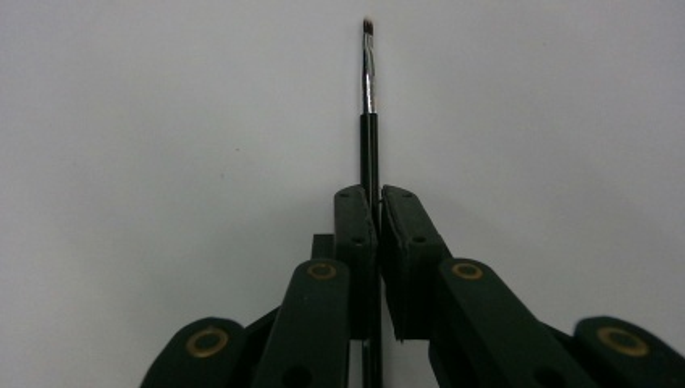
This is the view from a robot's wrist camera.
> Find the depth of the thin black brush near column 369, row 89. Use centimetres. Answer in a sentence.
The camera is separated from the thin black brush near column 369, row 89 by 12.2 centimetres.
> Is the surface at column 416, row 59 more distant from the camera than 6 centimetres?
Yes
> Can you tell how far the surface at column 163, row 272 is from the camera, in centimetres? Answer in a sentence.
The surface at column 163, row 272 lies at roughly 10.9 centimetres from the camera.
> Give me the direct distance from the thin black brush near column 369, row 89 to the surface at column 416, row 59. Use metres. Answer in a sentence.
Going straight from the thin black brush near column 369, row 89 to the surface at column 416, row 59 covers 0.021 metres.
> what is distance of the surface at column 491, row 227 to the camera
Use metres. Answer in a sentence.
The distance between the lens and the surface at column 491, row 227 is 0.114 metres.
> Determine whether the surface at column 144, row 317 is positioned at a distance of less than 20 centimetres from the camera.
Yes
